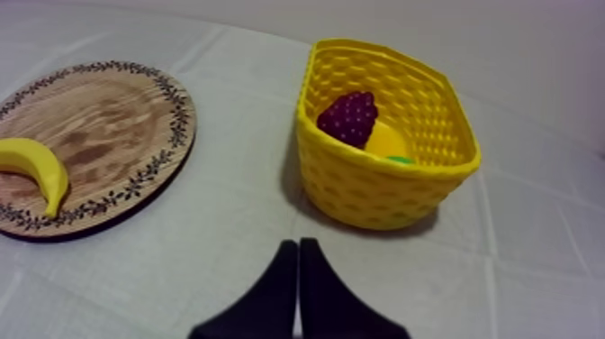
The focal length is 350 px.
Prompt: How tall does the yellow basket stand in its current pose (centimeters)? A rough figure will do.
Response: around 10 cm

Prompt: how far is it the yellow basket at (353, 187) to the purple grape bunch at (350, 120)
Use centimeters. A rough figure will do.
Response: around 12 cm

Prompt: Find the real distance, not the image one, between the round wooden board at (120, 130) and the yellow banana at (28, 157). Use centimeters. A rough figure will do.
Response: around 12 cm

